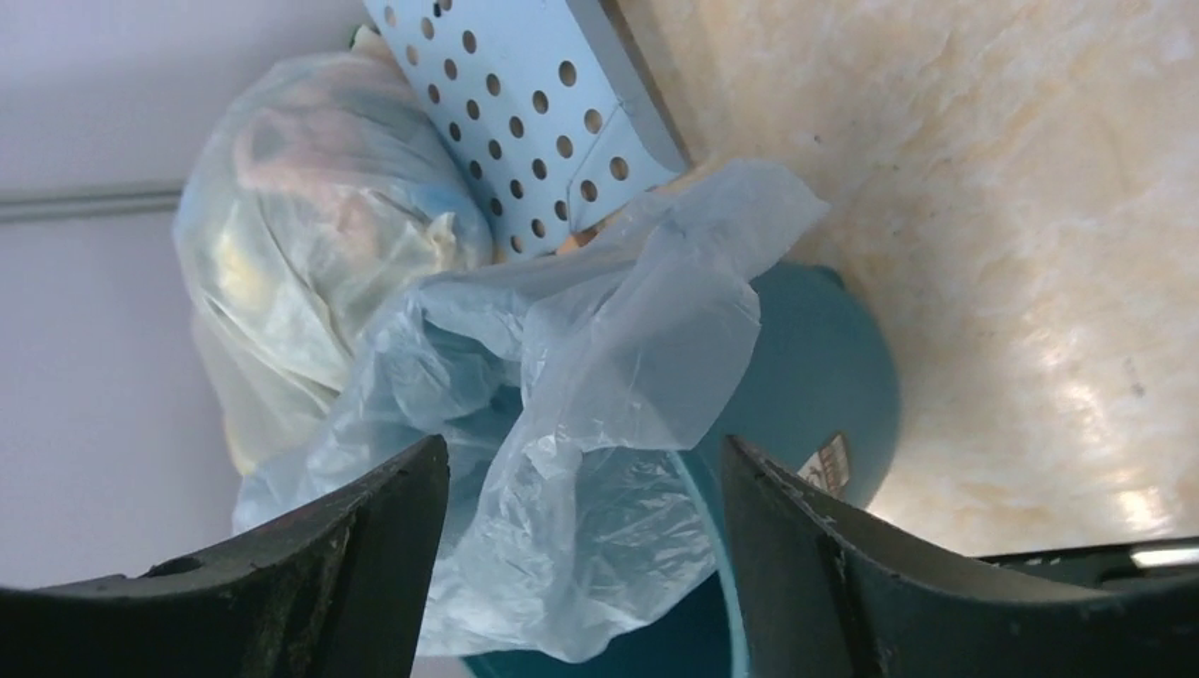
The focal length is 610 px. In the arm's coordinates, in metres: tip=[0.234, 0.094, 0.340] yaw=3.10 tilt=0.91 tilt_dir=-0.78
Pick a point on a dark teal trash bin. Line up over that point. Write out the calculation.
Dark teal trash bin: at (817, 389)
Going straight down, the gripper lands at: (705, 373)
Error right in the image ≈ -0.015 m, ignoring height (the point only appears right of the landing spot because of the viewpoint)
Error up in the image ≈ -0.046 m
Image right, in the arm's axes = (cos(yaw), sin(yaw)) = (cos(3.10), sin(3.10)) = (-0.999, 0.042)
Image up, in the arm's axes = (-sin(yaw), cos(yaw)) = (-0.042, -0.999)
Move = error right × image right + error up × image up = -0.015 × (-0.999, 0.042) + (-0.046) × (-0.042, -0.999) = (0.017, 0.045) m
New position = tip + move = (0.234, 0.094) + (0.017, 0.045) = (0.251, 0.139) m
Distance to move = √(0.017² + 0.045²) = 0.048 m
Lined up to begin with (within 0.02 m)? 0.048 ≥ 0.02, so no
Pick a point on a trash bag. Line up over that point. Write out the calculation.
Trash bag: at (331, 212)
Going straight down, the gripper lands at: (705, 373)
Error right in the image ≈ -0.413 m
Error up in the image ≈ 0.014 m
Image right, in the arm's axes = (cos(yaw), sin(yaw)) = (cos(3.10), sin(3.10)) = (-0.999, 0.042)
Image up, in the arm's axes = (-sin(yaw), cos(yaw)) = (-0.042, -0.999)
Move = error right × image right + error up × image up = -0.413 × (-0.999, 0.042) + 0.014 × (-0.042, -0.999) = (0.412, -0.031) m
New position = tip + move = (0.234, 0.094) + (0.412, -0.031) = (0.646, 0.063) m
Distance to move = √(0.412² + (-0.031)²) = 0.413 m
Lined up to begin with (within 0.02 m)? 0.413 ≥ 0.02, so no
